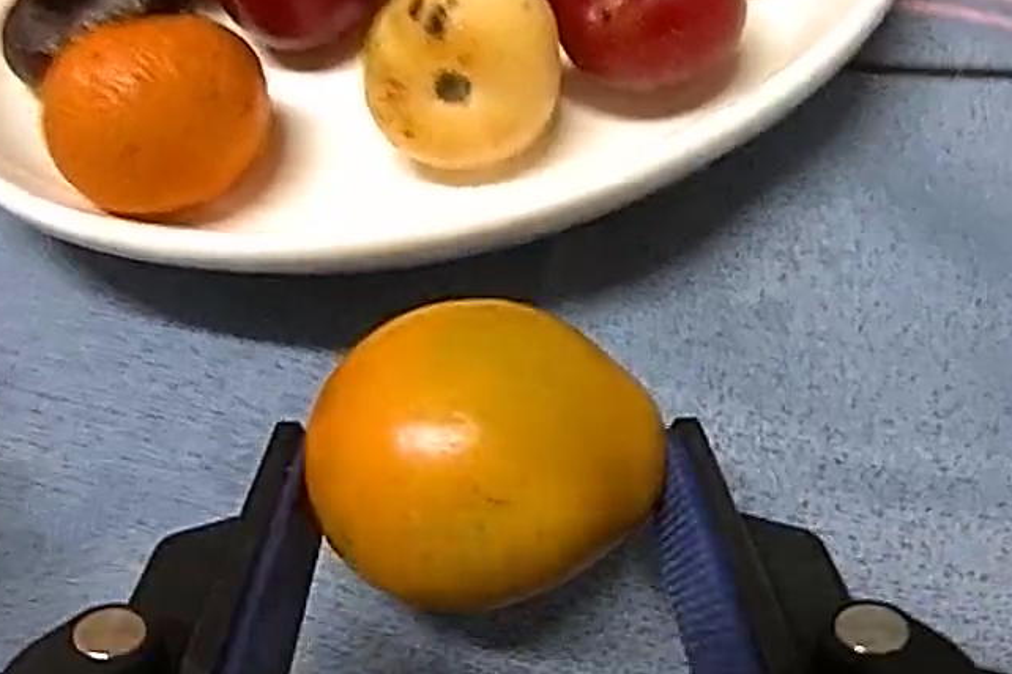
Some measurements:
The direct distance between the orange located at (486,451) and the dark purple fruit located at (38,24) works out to 16.3 cm.
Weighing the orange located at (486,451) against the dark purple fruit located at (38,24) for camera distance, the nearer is the orange.
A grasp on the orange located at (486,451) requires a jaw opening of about 3.7 cm.
